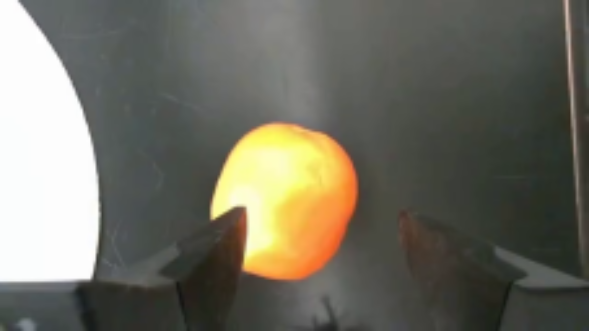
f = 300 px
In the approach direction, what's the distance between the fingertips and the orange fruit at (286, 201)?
0.009 metres

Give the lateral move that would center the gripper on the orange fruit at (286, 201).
0.014 metres left

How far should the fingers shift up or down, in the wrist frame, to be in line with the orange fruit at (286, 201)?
0.003 metres up

